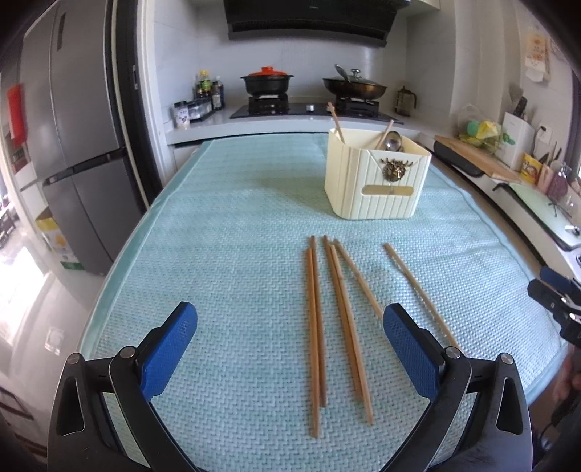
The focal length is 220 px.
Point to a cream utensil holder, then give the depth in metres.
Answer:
(377, 184), 0.319 metres

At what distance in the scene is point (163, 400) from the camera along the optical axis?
15.0 cm

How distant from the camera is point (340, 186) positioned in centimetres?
33.5

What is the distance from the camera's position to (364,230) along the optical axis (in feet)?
1.108

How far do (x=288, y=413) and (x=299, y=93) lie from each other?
1397 mm

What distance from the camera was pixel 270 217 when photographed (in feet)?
1.209

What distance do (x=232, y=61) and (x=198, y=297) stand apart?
1.305m

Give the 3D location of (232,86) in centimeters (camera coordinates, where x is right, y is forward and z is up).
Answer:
(-32.3, 105.2, 88.9)

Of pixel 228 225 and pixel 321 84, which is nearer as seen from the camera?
pixel 228 225

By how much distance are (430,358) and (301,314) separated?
0.181m

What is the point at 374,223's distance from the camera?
1.172 feet

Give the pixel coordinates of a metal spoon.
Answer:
[393, 139]

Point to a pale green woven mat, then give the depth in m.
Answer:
(218,236), 0.333 m

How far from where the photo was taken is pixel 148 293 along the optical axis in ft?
0.819

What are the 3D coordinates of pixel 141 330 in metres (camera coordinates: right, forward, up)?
(-0.174, 0.207, -0.106)

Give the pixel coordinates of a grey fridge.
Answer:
[72,145]

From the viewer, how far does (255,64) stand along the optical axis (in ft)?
3.199

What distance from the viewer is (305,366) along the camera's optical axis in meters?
0.188

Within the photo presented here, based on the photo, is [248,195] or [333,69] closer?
[248,195]

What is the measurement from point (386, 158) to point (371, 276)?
167 millimetres

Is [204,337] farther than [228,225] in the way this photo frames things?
No
